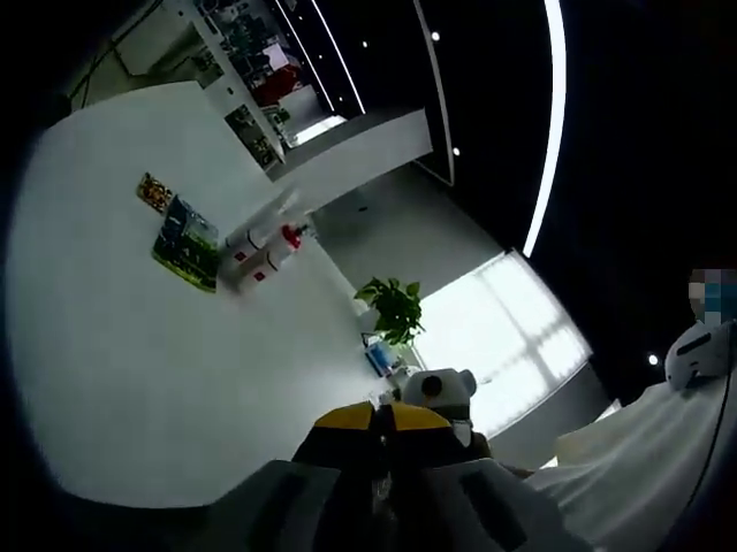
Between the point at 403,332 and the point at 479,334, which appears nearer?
the point at 403,332

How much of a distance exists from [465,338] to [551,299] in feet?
3.715

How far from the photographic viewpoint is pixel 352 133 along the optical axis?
233.3 centimetres

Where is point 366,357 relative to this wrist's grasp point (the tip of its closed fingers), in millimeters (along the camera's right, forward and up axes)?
(-50, 863, -225)

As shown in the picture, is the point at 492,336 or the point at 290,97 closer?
the point at 492,336

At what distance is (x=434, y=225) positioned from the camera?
9.905 feet

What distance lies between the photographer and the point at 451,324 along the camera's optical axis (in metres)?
2.500

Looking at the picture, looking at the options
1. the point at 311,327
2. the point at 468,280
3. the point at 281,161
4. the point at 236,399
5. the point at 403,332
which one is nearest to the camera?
the point at 236,399

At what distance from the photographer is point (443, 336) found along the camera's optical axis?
8.097 feet

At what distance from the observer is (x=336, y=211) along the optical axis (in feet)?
11.498

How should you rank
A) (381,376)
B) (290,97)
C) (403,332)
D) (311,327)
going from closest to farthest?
(311,327) < (381,376) < (403,332) < (290,97)

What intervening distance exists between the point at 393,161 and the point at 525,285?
7.139 ft

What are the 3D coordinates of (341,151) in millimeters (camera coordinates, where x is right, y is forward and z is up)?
(-424, 2371, 1558)

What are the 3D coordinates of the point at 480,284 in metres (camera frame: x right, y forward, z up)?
(1.149, 2.602, 0.072)

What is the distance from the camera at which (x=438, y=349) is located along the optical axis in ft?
7.963

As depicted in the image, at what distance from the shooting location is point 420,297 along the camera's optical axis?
2669 mm

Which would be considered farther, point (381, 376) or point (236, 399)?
point (381, 376)

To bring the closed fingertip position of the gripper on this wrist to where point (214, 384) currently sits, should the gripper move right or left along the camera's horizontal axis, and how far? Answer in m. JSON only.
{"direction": "left", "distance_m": 0.172}

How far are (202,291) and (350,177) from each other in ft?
9.152

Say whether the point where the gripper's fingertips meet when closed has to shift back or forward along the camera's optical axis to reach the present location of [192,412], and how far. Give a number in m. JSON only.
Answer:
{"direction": "forward", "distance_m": 0.028}

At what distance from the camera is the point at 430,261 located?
111.03 inches

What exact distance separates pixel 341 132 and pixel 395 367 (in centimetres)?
262.4

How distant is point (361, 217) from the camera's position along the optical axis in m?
3.342

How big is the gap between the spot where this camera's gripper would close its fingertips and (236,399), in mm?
199

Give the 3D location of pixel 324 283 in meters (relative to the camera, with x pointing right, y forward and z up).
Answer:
(-0.229, 0.992, 0.031)

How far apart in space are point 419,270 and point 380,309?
66.41 inches

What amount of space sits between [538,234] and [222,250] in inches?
97.48
